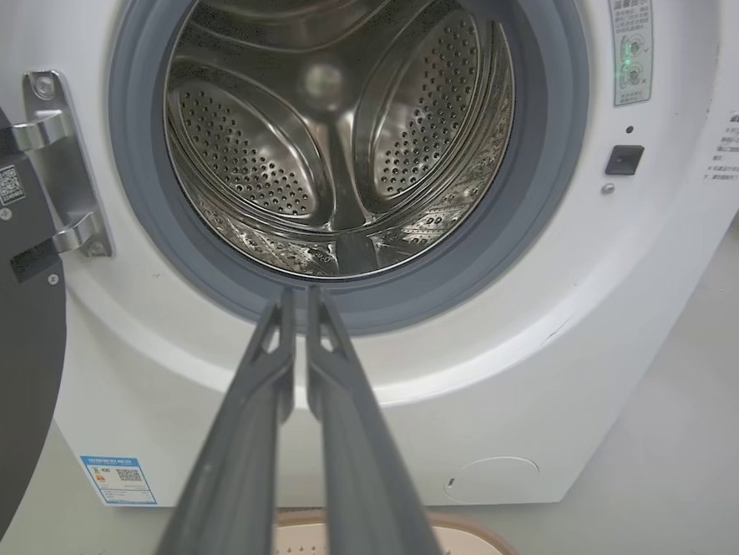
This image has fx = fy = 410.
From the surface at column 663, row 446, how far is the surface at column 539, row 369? 44.4 cm
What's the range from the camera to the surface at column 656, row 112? 31.3 cm
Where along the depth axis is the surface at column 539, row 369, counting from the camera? 42.0 cm
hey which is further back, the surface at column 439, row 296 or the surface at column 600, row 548 the surface at column 600, row 548
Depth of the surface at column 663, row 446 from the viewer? 69.8 cm
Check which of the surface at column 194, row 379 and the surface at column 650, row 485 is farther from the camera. the surface at column 650, row 485
